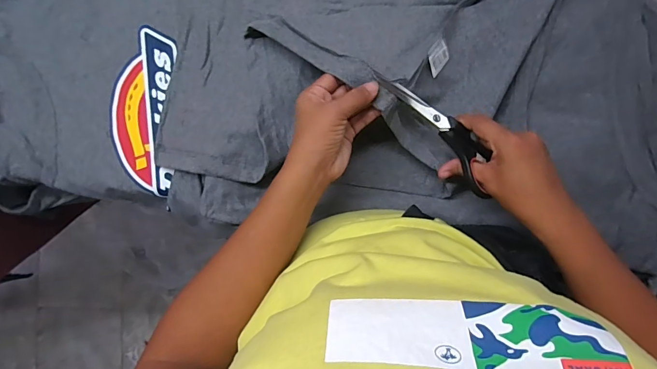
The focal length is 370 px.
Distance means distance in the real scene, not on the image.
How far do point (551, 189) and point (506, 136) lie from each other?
2.49 inches

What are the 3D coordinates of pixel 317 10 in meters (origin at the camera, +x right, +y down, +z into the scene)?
(-0.012, -0.185, 0.393)

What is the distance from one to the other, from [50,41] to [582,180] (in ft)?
2.206

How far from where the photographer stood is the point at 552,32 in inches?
16.47

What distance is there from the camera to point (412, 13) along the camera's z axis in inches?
15.79

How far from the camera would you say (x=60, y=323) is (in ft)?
4.820

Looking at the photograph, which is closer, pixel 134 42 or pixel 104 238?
pixel 134 42

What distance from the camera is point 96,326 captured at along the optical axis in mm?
1422

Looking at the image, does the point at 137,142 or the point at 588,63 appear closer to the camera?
the point at 588,63

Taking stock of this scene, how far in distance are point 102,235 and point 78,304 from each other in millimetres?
333

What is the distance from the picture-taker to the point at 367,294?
21.7cm

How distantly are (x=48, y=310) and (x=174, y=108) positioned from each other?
1479mm

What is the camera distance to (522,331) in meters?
0.198

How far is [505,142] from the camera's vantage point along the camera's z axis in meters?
0.342

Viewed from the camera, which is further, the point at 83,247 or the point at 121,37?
the point at 83,247

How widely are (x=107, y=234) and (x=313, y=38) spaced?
1.267m

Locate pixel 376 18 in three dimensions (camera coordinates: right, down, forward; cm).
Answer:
(5.1, -17.7, 39.4)

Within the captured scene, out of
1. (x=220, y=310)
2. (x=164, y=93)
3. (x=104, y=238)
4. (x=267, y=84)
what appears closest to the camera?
(x=220, y=310)

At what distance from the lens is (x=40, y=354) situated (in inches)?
57.77

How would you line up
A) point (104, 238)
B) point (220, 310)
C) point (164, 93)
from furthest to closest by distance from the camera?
point (104, 238)
point (164, 93)
point (220, 310)

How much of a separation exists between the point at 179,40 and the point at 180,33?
0.033 ft

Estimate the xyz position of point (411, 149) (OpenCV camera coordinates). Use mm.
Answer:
(95, -41, 423)

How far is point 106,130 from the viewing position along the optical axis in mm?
470
